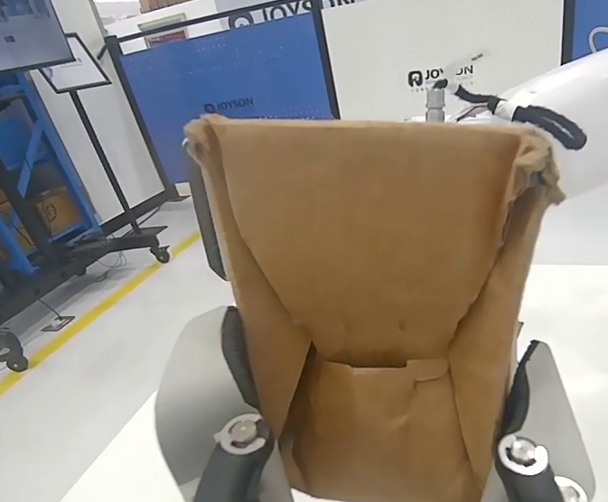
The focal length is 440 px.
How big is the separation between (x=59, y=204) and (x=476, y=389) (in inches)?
128.86

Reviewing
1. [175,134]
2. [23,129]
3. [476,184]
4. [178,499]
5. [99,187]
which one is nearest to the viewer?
[476,184]

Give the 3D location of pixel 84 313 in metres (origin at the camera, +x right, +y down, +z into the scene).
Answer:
(-1.050, 0.308, 2.249)

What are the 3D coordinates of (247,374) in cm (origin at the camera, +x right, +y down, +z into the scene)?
(-1.4, 2.9, 10.4)

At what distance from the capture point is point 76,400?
1590 millimetres

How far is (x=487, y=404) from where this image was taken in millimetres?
93

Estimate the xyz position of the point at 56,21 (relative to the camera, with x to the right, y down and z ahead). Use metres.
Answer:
(-1.176, -1.089, 2.484)

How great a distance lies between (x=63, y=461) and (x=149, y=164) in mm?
2762

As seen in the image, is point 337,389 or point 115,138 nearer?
point 337,389

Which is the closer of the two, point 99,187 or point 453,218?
point 453,218

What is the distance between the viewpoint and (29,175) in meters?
2.778

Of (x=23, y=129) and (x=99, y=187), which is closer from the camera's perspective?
(x=23, y=129)

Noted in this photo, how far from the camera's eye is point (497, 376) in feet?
0.299

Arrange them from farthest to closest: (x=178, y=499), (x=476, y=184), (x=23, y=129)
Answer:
(x=23, y=129), (x=178, y=499), (x=476, y=184)

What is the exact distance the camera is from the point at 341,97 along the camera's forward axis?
300.9 centimetres

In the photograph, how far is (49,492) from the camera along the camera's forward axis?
3.946 feet

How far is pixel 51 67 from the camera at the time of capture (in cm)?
259.7

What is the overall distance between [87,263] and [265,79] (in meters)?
1.597

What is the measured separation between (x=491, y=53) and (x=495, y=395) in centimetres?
289.2

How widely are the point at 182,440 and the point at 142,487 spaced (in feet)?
1.116

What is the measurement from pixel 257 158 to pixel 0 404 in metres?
2.041

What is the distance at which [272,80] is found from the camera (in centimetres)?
314.0

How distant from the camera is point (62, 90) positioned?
8.798 ft
